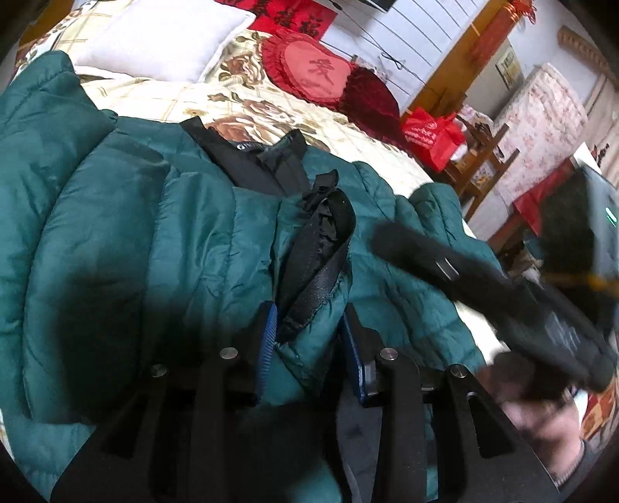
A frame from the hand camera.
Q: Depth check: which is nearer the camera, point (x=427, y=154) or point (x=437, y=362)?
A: Of point (x=427, y=154) and point (x=437, y=362), the lower depth value goes to point (x=437, y=362).
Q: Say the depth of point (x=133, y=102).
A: In this image, the depth of point (x=133, y=102) is roughly 25.9cm.
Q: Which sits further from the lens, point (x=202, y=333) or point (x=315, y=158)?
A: In terms of distance to the camera, between point (x=315, y=158) and point (x=202, y=333) the larger belongs to point (x=315, y=158).
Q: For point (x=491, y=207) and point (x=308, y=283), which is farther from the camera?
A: Between point (x=491, y=207) and point (x=308, y=283), the greater distance from the camera belongs to point (x=491, y=207).
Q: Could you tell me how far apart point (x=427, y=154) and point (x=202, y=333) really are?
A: A string stretched from point (x=427, y=154) to point (x=202, y=333) would measure 125.2cm.
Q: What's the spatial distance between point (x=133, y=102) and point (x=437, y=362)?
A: Going straight from point (x=133, y=102) to point (x=437, y=362) covers 55.5cm.
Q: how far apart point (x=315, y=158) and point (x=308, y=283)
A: In the real scene, point (x=315, y=158) and point (x=308, y=283) are separated by 23.7cm, point to point.
